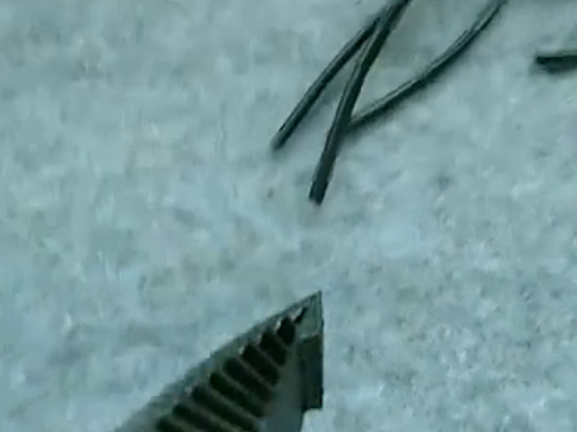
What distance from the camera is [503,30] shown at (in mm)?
204

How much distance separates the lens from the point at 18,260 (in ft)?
0.619

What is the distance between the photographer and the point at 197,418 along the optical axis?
0.098 meters

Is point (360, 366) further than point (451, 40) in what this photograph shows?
No

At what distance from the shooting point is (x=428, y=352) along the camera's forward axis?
0.175 metres

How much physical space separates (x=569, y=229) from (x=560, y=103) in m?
0.038

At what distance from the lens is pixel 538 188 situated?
0.188m

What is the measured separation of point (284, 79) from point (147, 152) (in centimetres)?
4.3

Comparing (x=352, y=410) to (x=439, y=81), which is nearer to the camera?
(x=352, y=410)

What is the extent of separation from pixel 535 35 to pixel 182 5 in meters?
0.104

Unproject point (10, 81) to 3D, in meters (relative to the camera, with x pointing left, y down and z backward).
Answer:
(0.077, -0.037, -0.207)

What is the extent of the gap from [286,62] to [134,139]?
0.047 metres

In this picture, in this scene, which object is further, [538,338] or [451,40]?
[451,40]

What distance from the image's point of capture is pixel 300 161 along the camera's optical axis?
0.634ft

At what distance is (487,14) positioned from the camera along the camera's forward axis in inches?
8.05

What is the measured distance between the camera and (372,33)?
203 mm

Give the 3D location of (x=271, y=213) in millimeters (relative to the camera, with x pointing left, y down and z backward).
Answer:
(4, -1, -189)

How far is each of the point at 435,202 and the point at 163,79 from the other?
0.084 m

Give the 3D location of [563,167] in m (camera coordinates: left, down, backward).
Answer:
(-0.076, -0.013, -0.190)

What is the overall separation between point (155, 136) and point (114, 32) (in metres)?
0.036

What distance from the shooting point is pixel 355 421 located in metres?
0.171
